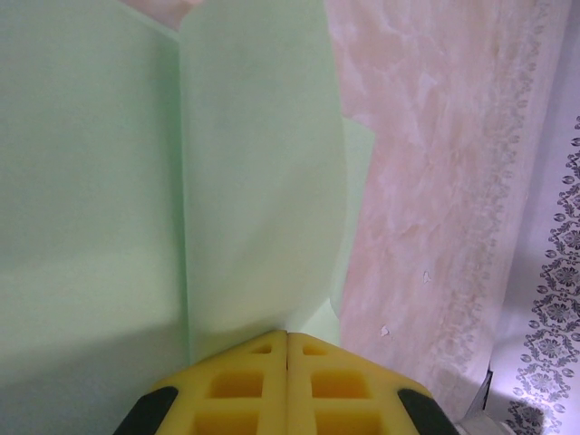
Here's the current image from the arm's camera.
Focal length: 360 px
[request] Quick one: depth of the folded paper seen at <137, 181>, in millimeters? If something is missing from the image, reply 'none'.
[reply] 59 mm, roughly.
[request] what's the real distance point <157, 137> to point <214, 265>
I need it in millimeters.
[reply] Just about 28 mm.
